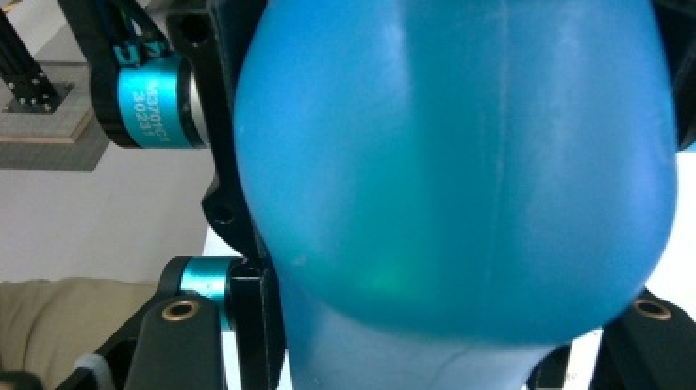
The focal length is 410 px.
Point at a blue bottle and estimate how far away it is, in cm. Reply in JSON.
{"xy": [455, 112], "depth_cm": 4.4}
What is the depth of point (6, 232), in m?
1.247
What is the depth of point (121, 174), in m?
1.412
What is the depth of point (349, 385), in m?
0.068
